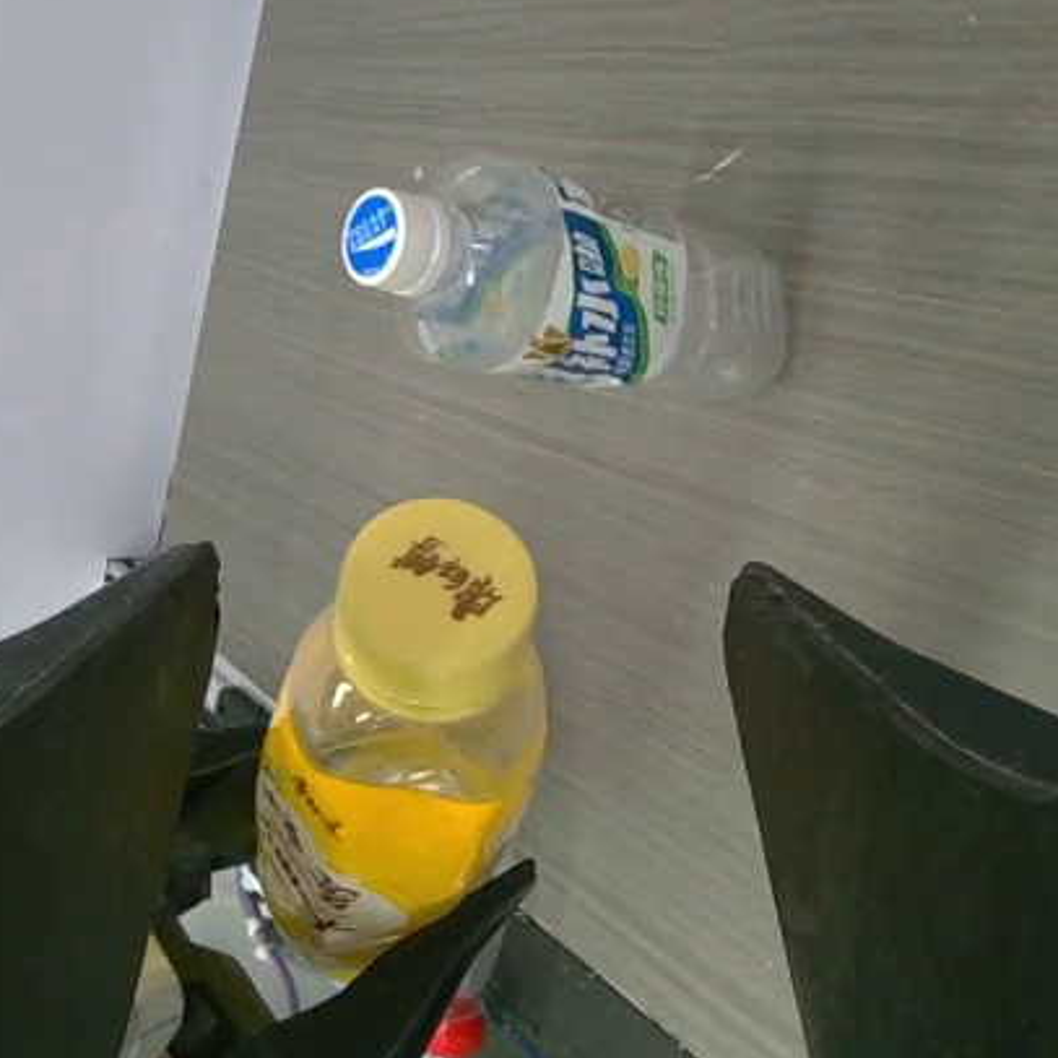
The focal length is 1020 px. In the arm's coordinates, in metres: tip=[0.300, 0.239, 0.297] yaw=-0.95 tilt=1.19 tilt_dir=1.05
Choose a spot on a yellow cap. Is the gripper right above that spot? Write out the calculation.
Yellow cap: pixel (430, 570)
Spot straight below the gripper: (465, 579)
Gap right in the picture ≈ -0.003 m
Gap up in the picture ≈ 0.001 m
Picture right, in the arm's axes = (cos(yaw), sin(yaw)) = (cos(-0.95), sin(-0.95)) = (0.582, -0.813)
Picture up, in the arm's axes = (-sin(yaw), cos(yaw)) = (0.813, 0.582)
Move = gap right · picture right + gap up · picture up = -0.003 · (0.582, -0.813) + 0.001 · (0.813, 0.582) = (-0.001, 0.003) m
Target = tip + move = (0.300, 0.239) + (-0.001, 0.003) = (0.299, 0.242) m
Length of the move = √((-0.001)² + 0.003²) = 0.003 m
Lined up (within 0.02 m)? 0.003 < 0.02, so yes
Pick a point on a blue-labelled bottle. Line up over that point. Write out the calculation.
Blue-labelled bottle: pixel (575, 310)
Spot straight below the gripper: (465, 579)
Gap right in the picture ≈ -0.098 m (measured in the arm's xy plane; from this camera angle, the point appears right of the landing spot)
Gap up in the picture ≈ 0.088 m
Picture right, in the arm's axes = (cos(yaw), sin(yaw)) = (cos(-0.95), sin(-0.95)) = (0.582, -0.813)
Picture up, in the arm's axes = (-sin(yaw), cos(yaw)) = (0.813, 0.582)
Move = gap right · picture right + gap up · picture up = -0.098 · (0.582, -0.813) + 0.088 · (0.813, 0.582) = (0.015, 0.131) m
Target = tip + move = (0.300, 0.239) + (0.015, 0.131) = (0.315, 0.370) m
Length of the move = √(0.015² + 0.131²) = 0.132 m
Lined up to begin with (within 0.02 m)? 0.132 ≥ 0.02, so no
